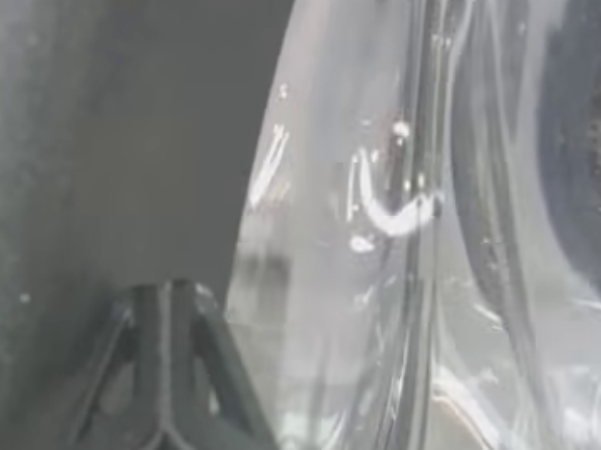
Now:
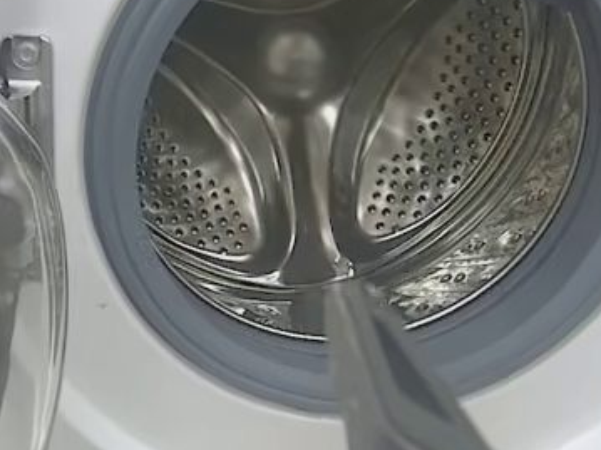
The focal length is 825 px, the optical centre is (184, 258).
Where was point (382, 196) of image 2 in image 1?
out of view
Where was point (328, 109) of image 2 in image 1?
out of view
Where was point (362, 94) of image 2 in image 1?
out of view
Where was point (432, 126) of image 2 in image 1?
out of view
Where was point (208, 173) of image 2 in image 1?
out of view
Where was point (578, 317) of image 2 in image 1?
out of view
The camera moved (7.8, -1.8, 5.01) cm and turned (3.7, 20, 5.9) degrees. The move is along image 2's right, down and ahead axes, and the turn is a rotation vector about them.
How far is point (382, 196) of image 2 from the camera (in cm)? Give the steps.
Same point in image 1: out of view, so can't triangulate
Depth by eye: about 88.1 cm
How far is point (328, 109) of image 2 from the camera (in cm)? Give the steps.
Same point in image 1: out of view, so can't triangulate
Depth by eye: about 85.4 cm
